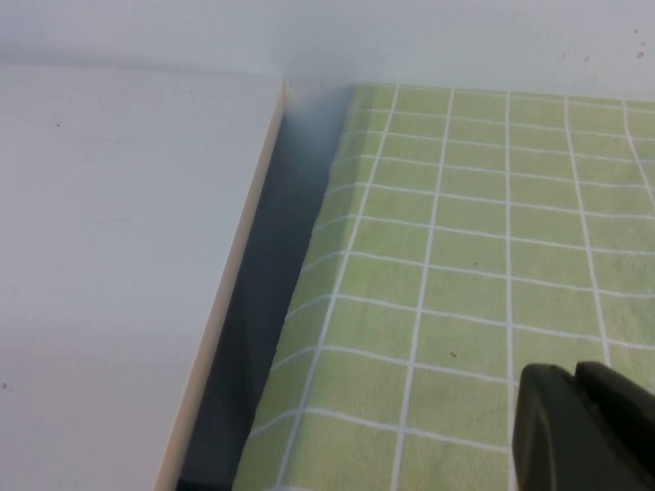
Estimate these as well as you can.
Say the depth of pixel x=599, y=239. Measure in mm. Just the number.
420
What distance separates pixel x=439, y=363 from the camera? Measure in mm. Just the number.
332
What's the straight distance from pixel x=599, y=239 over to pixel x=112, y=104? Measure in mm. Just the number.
429
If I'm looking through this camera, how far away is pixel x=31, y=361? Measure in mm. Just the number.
339
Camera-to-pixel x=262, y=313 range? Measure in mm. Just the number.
812
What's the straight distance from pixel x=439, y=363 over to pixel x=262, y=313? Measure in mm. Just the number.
502
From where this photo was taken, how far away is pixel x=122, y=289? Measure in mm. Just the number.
383
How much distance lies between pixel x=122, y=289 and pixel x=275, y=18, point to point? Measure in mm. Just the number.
308
